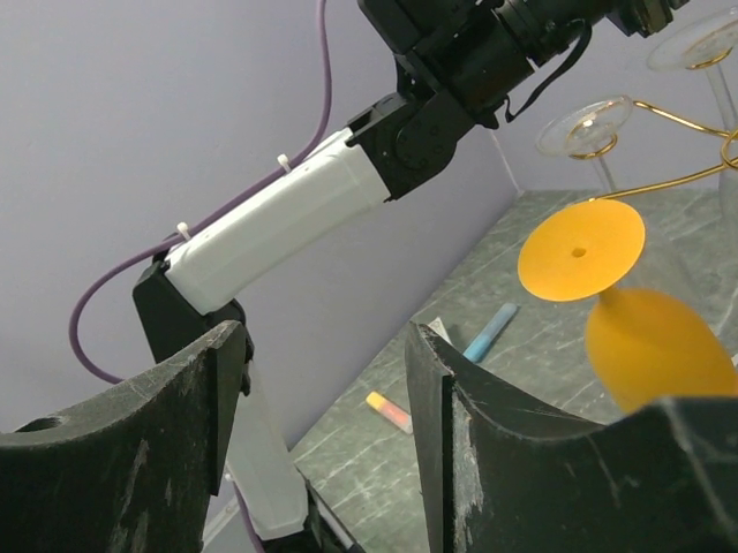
**what is distance of pixel <482, 484> to the camera
Measure in inches. Use a full sentence.**
The photo places pixel <482, 484> at a depth of 2.6 inches.

**Estimate, in the real 3D scene, the distance from pixel <171, 442> to pixel <585, 474>. Measure in inches. Use a full sentence.**
The Euclidean distance from pixel <171, 442> to pixel <585, 474> measures 2.7 inches.

**Pixel <171, 442> vs pixel <251, 93>, which is nearer the lens? Use a full sentence.**
Of pixel <171, 442> and pixel <251, 93>, the shallower in depth is pixel <171, 442>.

**i need the depth for pixel <80, 158>
Measure in inches. Use a full sentence.**
Measured from the camera, pixel <80, 158> is 26.1 inches away.

**does pixel <630, 293> sit further than 33 inches away from the lens
True or false?**
false

**From the camera, how far is pixel <502, 210>? Measure in inches. Use a full sentence.**
The distance between the lens and pixel <502, 210> is 42.1 inches.

**How far do you reckon pixel <482, 484> is from pixel <80, 158>? Measure in inches. Use a full sentence.**
A string stretched from pixel <482, 484> to pixel <80, 158> would measure 29.6 inches.

